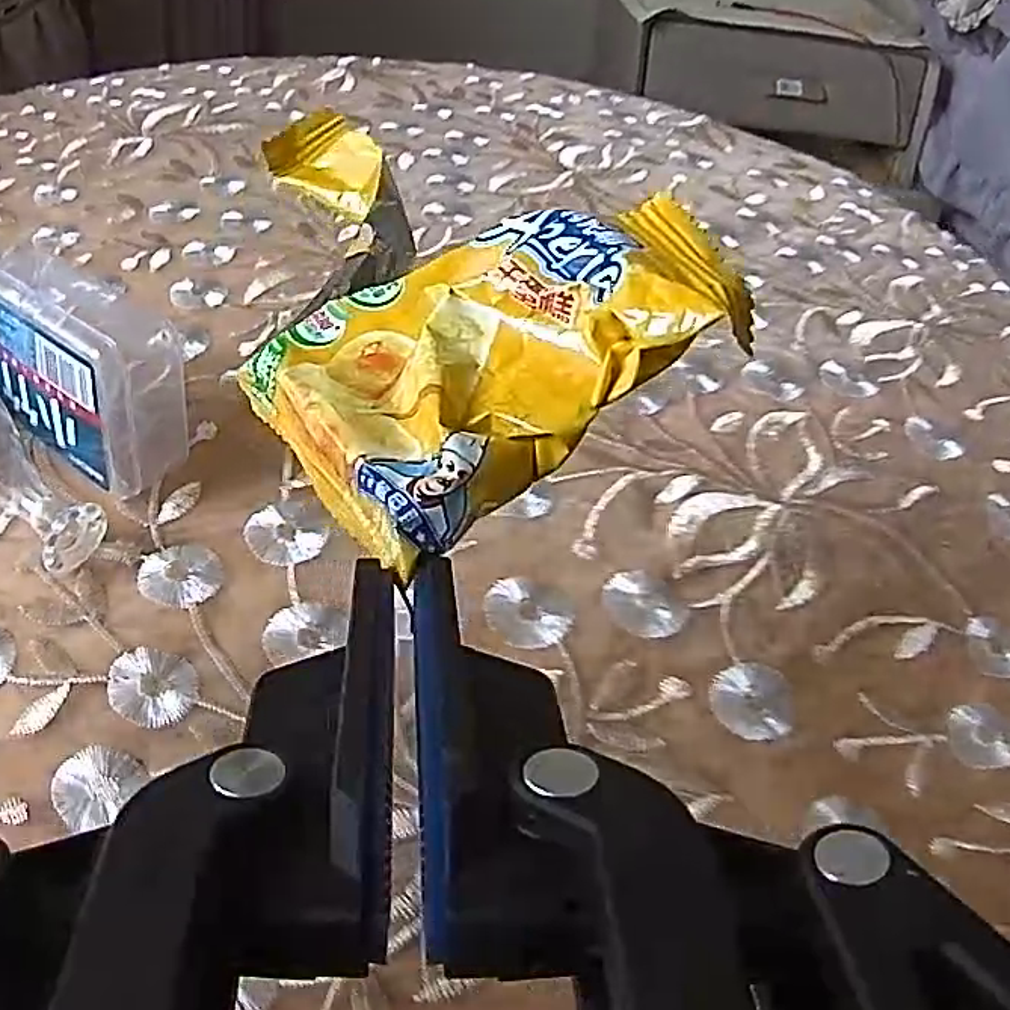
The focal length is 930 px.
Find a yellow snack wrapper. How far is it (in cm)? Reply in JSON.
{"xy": [418, 394], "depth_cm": 13.4}
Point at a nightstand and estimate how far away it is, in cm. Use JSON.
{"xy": [796, 61], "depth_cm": 118.3}
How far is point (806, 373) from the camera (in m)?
0.341
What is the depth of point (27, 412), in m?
0.290
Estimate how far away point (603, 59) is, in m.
1.426
